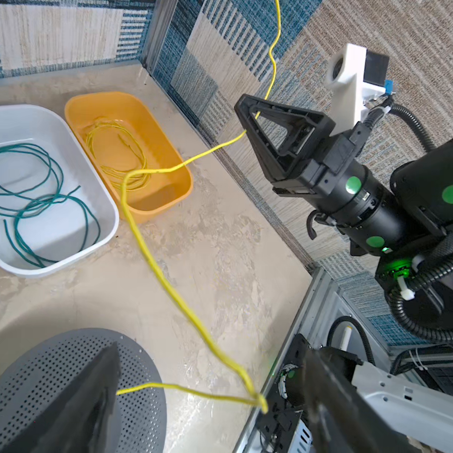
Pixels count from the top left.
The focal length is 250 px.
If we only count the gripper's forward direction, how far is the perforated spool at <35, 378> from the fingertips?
roughly 114mm
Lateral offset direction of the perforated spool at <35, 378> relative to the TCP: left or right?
left
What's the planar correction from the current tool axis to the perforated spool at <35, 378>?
left: 187mm, down: 179mm
